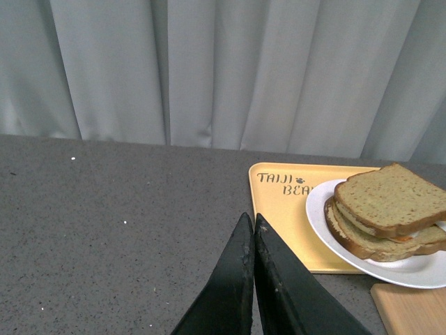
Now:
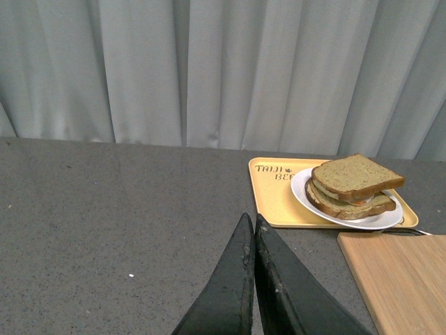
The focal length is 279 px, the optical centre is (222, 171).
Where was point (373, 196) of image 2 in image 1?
[422, 229]
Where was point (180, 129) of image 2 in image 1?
[163, 123]
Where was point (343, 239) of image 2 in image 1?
[380, 296]
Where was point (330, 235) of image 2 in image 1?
[360, 284]
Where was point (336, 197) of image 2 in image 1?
[372, 233]
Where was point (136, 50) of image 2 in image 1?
[97, 17]
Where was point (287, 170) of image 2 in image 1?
[298, 180]
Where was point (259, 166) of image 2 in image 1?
[262, 174]
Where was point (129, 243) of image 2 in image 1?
[72, 300]
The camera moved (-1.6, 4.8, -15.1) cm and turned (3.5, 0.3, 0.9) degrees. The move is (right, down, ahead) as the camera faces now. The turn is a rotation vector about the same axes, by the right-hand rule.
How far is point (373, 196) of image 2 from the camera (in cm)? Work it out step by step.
Match in image 1: (422, 229)
Lens distortion: small
Corrected for the turn = (422, 229) rotated by (-3.5, -0.3, -0.9) degrees = (424, 244)
Disparity in x = 424 - 373 = 51 px
Pixels from centre = 424 - 222 = 202 px
Depth = (focal length * move right - pixels from centre * move ahead) / disparity = (279 * (-1.6) - 202 * (-15.1)) / 51 = (-446.4 - (-3050.2)) / 51 = 2603.8 / 51 = 51.1 cm
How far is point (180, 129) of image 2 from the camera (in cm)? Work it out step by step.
Match in image 1: (163, 123)
Lens distortion: small
Corrected for the turn = (163, 123) rotated by (-3.5, -0.3, -0.9) degrees = (161, 141)
Disparity in x = 161 - 180 = -19 px
Pixels from centre = 161 - 222 = -61 px
Depth = (focal length * move right - pixels from centre * move ahead) / disparity = (279 * (-1.6) - (-61) * (-15.1)) / (-19) = (-446.4 - 921.1) / (-19) = -1367.5 / (-19) = 72.0 cm
